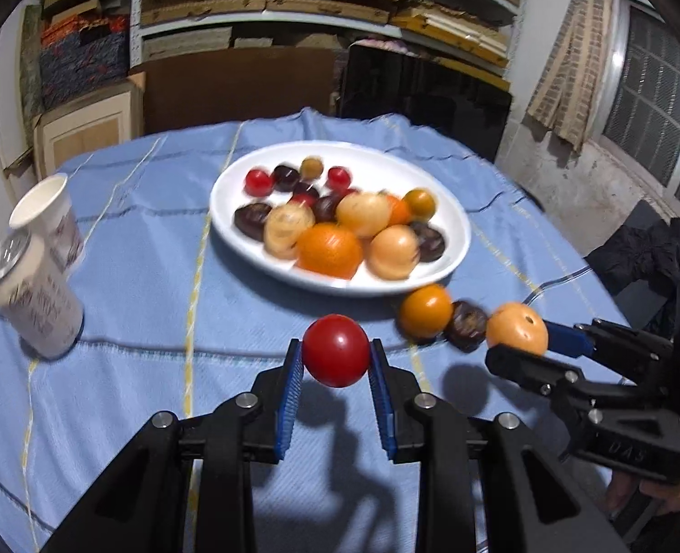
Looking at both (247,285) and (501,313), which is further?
(247,285)

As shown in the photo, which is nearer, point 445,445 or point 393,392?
point 445,445

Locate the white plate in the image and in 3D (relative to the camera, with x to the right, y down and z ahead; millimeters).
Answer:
(242,247), at (-68, -20, 188)

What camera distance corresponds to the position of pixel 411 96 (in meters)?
1.054

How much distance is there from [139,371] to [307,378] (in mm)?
118

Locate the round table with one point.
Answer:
[134,262]

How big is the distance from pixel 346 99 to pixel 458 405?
120.8 cm

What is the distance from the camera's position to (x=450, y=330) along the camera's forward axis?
7.74 inches

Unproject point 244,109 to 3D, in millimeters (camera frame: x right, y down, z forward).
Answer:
(-403, -711, 989)

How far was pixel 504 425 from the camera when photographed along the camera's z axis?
0.062 meters

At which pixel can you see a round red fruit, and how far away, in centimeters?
[336,350], 10.8 centimeters

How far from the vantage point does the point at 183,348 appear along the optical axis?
166mm

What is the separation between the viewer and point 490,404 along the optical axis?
0.565 ft

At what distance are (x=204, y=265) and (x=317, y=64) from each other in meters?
1.148

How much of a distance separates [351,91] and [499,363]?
1.209m

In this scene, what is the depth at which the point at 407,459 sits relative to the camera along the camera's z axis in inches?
2.58

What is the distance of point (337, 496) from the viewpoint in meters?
0.122

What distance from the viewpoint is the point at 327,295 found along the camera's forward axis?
0.713ft

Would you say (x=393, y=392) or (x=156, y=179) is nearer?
(x=393, y=392)

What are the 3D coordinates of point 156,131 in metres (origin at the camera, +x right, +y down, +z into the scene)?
(-0.778, -0.622, 0.890)
